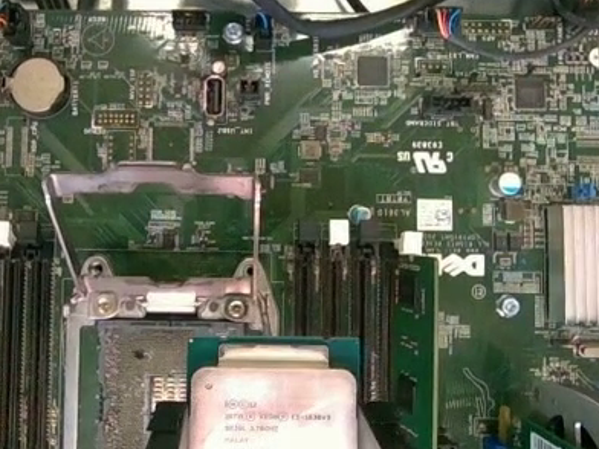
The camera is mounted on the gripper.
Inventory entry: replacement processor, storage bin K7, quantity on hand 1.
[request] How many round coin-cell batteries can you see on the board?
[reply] There is one coin-cell battery.
[request] State how much farther from the camera the point at (x=569, y=234) is than the point at (x=304, y=400). Measure in centimeters.
[reply] Roughly 6.5 cm.
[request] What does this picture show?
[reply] It shows a gripper holding a processor near an open CPU socket on a green Dell motherboard.
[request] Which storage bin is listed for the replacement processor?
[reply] The replacement processor is listed in bin K7.
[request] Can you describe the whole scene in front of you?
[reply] You are looking down at a green computer motherboard with an open CPU socket, dark memory slots and cables along the top edge. Your gripper is holding a processor with a metal lid near the socket. A light-coloured finned heatsink sits at the right edge, and a coin-cell battery is at the upper left.
